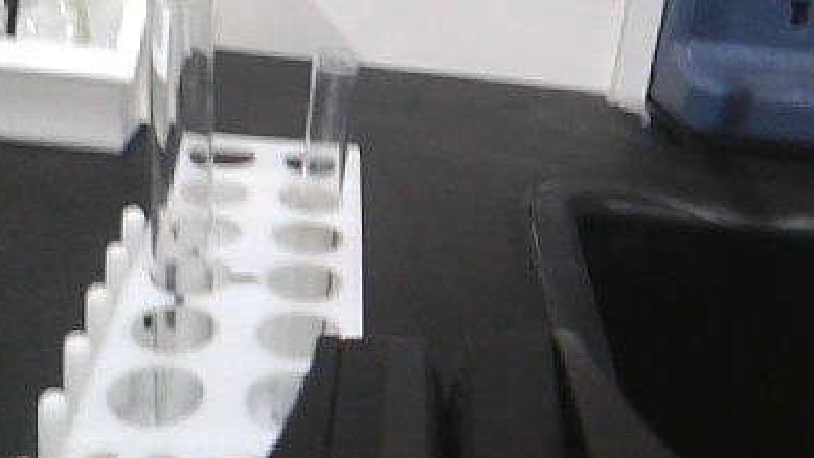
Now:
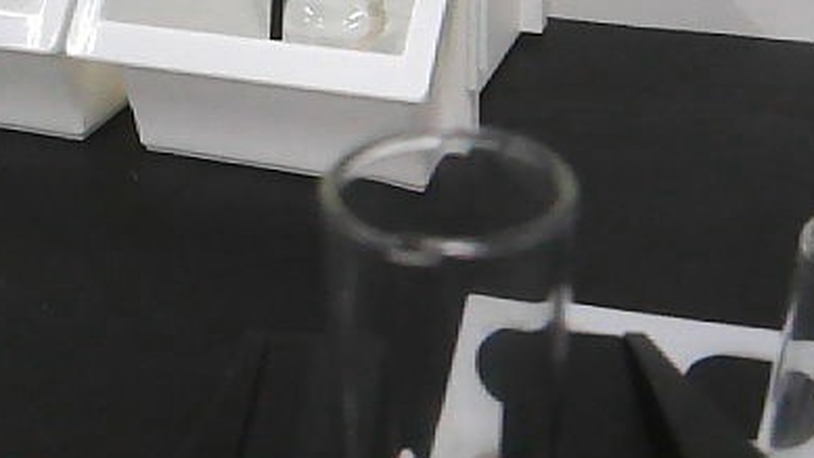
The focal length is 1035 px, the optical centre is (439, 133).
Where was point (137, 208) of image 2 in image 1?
out of view
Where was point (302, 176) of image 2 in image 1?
[30, 144]
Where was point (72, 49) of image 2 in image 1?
out of view
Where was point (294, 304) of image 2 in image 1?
[40, 211]
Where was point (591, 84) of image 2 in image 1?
[244, 88]
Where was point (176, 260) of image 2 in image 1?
out of view
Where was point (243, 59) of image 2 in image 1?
out of view
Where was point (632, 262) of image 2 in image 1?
hidden
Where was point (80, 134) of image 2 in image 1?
out of view
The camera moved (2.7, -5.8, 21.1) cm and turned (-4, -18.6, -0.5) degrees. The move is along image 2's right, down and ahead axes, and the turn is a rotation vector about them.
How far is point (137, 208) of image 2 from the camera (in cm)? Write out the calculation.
Match in image 1: out of view, so can't triangulate
Depth by eye ~ 41.2 cm
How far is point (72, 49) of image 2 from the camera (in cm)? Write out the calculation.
Match in image 1: out of view, so can't triangulate
Depth by eye ~ 41.5 cm
